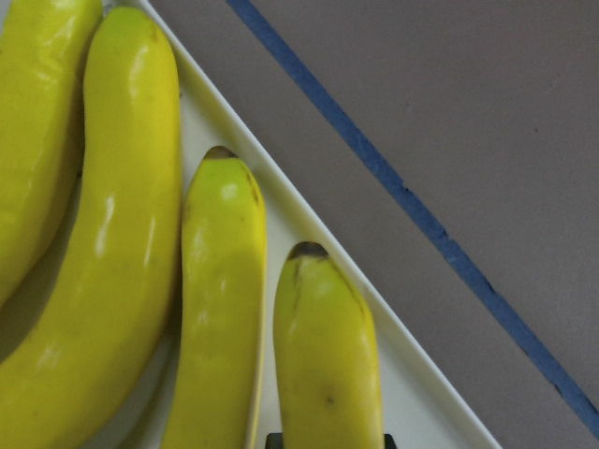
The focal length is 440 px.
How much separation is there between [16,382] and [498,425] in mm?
205

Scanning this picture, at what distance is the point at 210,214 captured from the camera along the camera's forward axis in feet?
0.516

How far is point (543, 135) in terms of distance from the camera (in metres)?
0.240

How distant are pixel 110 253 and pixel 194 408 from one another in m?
0.060

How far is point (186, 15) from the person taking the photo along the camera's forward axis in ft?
0.734

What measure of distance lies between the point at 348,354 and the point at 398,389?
89 mm

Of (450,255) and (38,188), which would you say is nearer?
(38,188)

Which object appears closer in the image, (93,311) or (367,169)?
(93,311)

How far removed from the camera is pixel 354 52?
0.233 metres

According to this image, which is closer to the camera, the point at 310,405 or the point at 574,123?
the point at 310,405

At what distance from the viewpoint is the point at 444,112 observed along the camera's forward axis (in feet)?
0.767

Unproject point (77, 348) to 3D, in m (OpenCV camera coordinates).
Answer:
(-0.075, 0.041, 0.146)

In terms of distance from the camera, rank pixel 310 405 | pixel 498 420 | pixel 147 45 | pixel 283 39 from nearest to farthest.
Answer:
1. pixel 310 405
2. pixel 147 45
3. pixel 498 420
4. pixel 283 39

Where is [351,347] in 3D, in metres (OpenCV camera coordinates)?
(0.015, 0.035, 0.126)

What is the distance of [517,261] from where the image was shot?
22.5 cm

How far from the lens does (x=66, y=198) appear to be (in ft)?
0.588

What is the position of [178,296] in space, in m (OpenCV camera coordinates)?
(-0.047, 0.027, 0.169)

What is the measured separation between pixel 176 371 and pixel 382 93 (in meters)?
0.170

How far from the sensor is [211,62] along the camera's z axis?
0.221 meters

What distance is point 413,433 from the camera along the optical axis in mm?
198

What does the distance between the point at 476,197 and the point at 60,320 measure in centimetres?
19.7

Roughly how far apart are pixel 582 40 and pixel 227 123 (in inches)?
8.52

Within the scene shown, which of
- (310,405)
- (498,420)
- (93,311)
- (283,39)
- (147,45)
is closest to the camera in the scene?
(310,405)
